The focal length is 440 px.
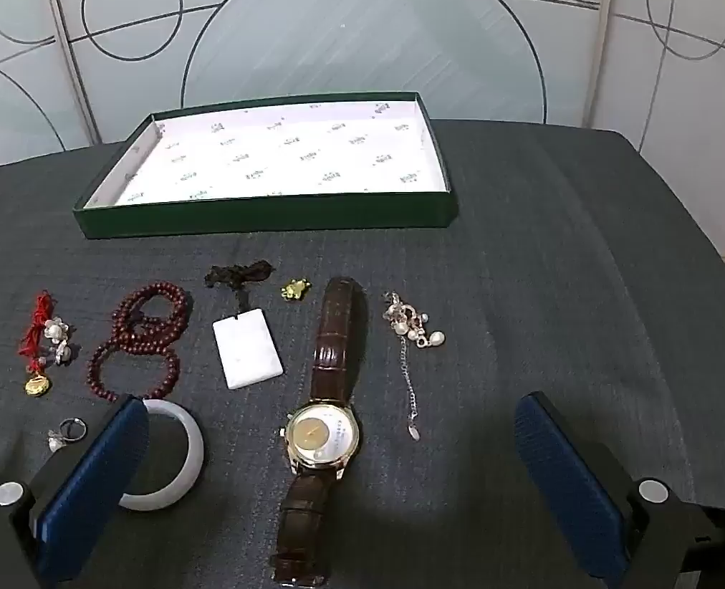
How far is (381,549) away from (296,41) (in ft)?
1.721

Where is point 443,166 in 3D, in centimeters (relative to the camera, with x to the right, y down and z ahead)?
(7.0, -10.9, 36.5)

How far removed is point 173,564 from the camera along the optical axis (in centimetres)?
17.9

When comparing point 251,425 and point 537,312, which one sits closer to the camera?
point 251,425

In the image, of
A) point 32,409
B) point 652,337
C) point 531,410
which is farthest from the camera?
point 652,337

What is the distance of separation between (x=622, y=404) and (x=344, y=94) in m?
0.422

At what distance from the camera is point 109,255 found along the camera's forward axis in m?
0.340

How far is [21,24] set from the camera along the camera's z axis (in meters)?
0.398

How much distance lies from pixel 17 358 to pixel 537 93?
0.648 metres

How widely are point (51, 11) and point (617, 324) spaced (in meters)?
0.728

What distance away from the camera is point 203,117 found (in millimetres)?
481

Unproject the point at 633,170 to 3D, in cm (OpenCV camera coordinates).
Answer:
(31.7, -13.9, 42.8)

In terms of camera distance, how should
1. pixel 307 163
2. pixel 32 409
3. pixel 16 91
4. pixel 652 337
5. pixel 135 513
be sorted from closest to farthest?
pixel 135 513
pixel 32 409
pixel 652 337
pixel 307 163
pixel 16 91

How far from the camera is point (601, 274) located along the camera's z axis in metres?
0.315

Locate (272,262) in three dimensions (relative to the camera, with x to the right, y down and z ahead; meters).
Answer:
(-0.068, -0.024, 0.329)

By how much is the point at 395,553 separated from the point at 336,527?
0.032 m

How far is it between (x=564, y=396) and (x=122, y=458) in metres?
0.240

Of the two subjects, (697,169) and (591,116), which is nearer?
(591,116)

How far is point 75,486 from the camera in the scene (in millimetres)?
64

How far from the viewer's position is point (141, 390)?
0.251m

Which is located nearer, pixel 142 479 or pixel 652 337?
pixel 142 479

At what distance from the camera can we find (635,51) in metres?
0.473

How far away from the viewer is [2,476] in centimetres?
19.7
